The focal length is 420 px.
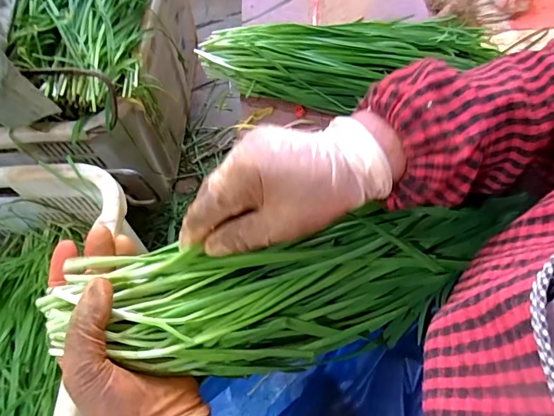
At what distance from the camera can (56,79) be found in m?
0.59

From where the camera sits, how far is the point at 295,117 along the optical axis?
63.9 centimetres

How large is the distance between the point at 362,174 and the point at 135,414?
0.20 meters

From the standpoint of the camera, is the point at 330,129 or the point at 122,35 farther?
the point at 122,35

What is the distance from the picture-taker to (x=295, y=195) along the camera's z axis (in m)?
0.27

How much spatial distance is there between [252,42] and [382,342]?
0.47 meters

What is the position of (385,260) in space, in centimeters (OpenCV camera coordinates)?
(8.4, 4.0, 32.8)

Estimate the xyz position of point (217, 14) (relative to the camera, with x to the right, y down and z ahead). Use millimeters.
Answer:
(-164, -529, 1160)

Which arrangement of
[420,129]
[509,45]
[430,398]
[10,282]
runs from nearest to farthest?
[430,398], [420,129], [10,282], [509,45]

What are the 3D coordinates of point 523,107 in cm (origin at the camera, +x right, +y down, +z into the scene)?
(16.0, -6.5, 27.4)

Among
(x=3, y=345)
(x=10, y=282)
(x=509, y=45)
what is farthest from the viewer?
(x=509, y=45)

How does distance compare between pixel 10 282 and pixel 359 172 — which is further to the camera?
pixel 10 282

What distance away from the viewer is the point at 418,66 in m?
0.29

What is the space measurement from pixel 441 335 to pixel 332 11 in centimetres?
65.0

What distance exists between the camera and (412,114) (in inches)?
10.33

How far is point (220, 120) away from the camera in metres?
1.03

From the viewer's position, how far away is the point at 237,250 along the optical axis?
30.1 cm

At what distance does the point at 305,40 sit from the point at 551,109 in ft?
1.37

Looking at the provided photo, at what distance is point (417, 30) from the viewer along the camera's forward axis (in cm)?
64.6

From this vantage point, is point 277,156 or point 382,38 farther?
point 382,38

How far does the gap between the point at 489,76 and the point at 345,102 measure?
34.8cm

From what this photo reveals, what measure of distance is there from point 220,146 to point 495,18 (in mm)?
759

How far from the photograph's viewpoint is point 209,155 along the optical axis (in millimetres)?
971
